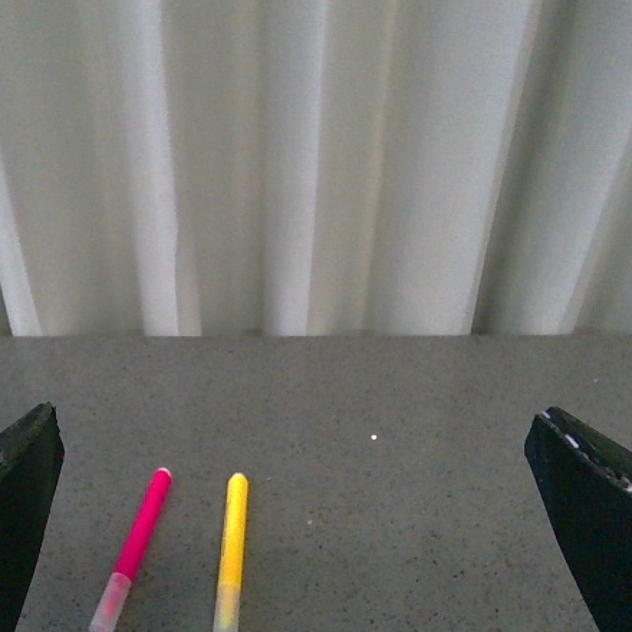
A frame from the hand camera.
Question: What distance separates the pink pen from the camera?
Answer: about 367 mm

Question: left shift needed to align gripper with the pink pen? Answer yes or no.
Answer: yes

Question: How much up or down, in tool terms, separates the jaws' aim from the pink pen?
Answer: down by 280 mm

